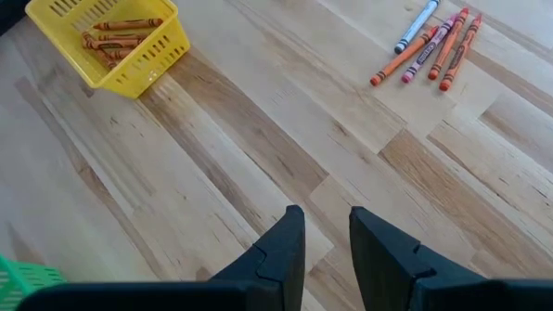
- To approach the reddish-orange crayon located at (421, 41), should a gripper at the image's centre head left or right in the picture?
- Right.
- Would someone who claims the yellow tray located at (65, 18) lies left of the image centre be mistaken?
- No.
